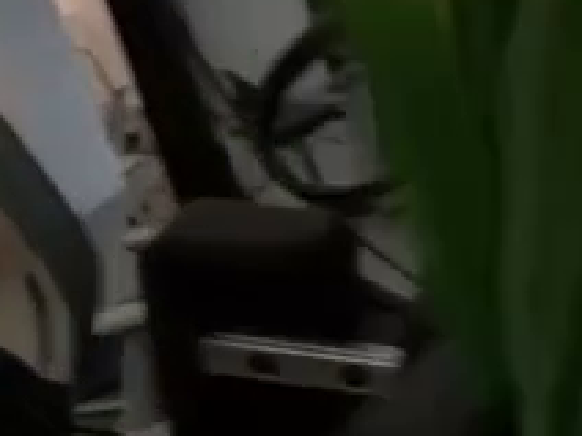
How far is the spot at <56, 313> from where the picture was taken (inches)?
Estimated at 78.8in.
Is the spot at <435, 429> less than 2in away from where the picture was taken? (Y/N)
N
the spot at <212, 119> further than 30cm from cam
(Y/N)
Y
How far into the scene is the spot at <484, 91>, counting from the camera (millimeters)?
Roughly 72mm from the viewpoint.
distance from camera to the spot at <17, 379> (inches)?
About 33.0in from the camera.
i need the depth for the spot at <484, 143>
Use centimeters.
The spot at <484, 143> sits about 7.4cm away.
